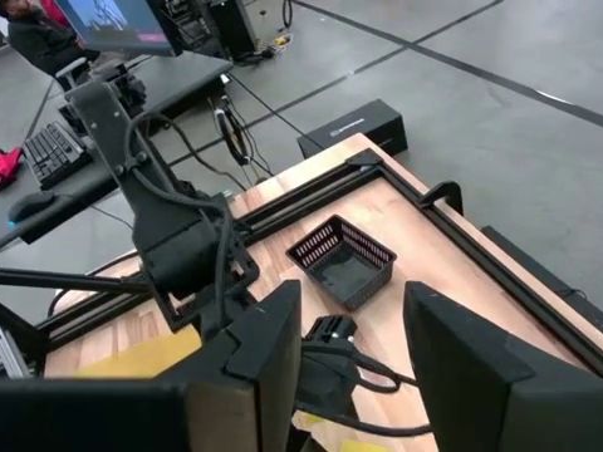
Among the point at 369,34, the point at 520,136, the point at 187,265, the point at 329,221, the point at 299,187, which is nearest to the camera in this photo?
the point at 187,265

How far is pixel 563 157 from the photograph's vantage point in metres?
1.861

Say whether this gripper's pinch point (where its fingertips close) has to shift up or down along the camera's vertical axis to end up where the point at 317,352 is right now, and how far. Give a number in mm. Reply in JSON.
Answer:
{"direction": "down", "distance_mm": 91}

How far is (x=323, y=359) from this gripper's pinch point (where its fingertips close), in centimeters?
25.4

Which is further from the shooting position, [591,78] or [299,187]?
[591,78]

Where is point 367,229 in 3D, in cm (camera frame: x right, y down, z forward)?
(11.8, 0.6, 72.6)

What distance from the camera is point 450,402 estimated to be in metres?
0.076

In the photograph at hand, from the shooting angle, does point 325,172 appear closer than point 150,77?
Yes

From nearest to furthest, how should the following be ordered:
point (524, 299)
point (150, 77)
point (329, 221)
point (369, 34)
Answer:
1. point (524, 299)
2. point (329, 221)
3. point (150, 77)
4. point (369, 34)

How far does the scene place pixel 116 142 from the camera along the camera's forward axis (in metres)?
0.375

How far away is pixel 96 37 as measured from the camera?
1.245 metres

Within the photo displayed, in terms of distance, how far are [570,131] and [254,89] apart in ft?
8.018

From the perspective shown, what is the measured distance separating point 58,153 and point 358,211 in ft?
3.101

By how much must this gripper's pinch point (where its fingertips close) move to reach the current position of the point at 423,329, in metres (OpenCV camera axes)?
(0.013, 0.004, -0.021)

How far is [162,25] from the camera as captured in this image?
893mm

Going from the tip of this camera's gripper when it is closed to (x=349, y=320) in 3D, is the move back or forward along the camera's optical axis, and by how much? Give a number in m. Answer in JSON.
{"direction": "forward", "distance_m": 0.322}

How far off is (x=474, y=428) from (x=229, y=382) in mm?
42

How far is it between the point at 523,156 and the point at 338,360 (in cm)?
197.8

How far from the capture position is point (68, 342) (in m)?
0.766

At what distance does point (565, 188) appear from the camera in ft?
5.690

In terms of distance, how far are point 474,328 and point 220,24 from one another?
14.234ft

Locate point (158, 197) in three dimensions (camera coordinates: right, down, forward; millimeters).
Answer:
(-123, -24, 356)

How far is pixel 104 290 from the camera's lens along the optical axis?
735 millimetres

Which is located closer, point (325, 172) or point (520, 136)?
point (325, 172)

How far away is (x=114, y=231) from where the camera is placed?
8.353ft

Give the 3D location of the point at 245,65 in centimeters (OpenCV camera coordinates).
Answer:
(-54.4, -156.8, 400.3)

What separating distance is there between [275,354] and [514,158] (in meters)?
2.195
